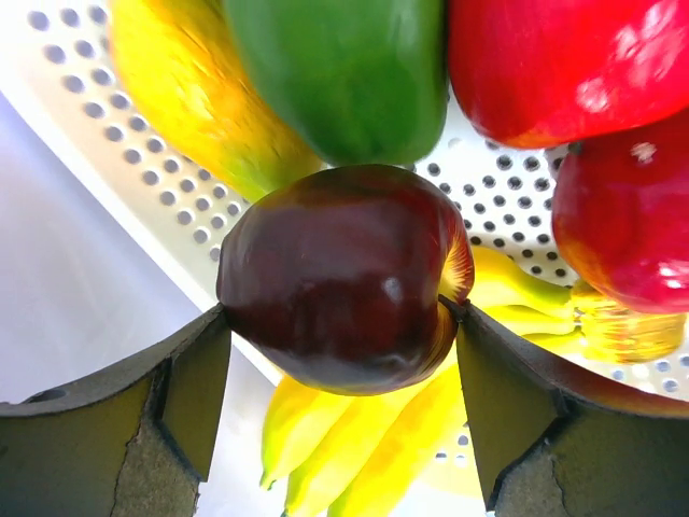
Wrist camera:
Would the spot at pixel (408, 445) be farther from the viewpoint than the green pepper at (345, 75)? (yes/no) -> yes
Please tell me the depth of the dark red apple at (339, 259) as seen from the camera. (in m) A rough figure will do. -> It's roughly 0.11 m from the lens.
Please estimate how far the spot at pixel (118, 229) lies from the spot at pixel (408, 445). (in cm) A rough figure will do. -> roughly 18 cm
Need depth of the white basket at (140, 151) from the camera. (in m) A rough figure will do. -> I'd estimate 0.19 m.
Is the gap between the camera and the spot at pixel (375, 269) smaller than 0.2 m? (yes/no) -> yes
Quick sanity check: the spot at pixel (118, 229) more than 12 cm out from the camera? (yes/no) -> yes
